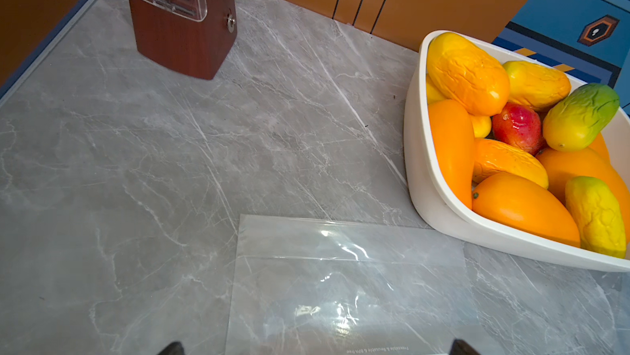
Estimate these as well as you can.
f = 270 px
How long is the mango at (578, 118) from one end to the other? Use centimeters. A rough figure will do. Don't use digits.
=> ten centimetres
